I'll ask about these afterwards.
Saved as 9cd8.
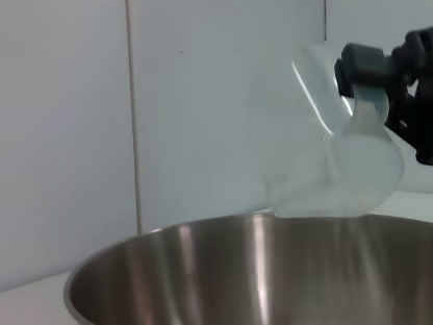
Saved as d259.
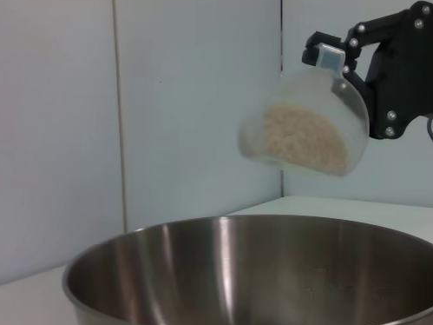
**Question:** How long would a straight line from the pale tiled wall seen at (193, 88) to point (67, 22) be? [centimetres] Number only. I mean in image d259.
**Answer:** 22.3

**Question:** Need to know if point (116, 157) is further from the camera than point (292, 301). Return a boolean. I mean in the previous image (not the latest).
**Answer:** True

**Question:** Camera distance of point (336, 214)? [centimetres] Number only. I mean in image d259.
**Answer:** 80.4

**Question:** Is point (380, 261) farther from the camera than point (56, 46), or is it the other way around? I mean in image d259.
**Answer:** point (56, 46)

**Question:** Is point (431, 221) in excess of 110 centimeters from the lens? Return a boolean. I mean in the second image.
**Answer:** False

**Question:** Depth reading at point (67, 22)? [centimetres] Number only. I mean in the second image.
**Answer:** 59.5

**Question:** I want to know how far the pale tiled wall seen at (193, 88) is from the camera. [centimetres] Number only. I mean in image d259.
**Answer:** 76.8

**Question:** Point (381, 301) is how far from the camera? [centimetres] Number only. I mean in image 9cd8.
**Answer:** 36.2

